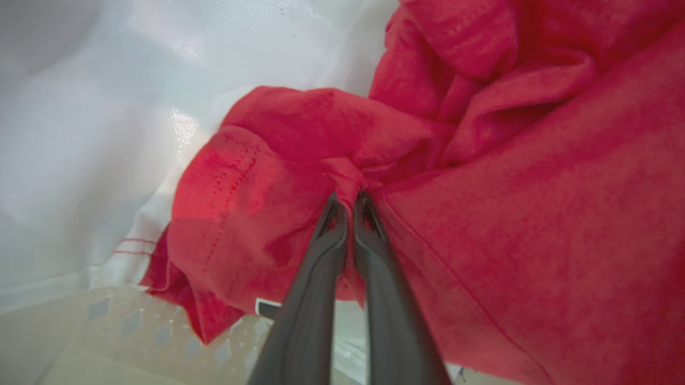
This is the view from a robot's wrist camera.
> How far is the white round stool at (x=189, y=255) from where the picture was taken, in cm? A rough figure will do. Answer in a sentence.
I can't answer that: there isn't a white round stool in the photo.
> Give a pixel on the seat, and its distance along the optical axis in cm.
This photo doesn't show any seat.
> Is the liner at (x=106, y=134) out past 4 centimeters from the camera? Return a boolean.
True
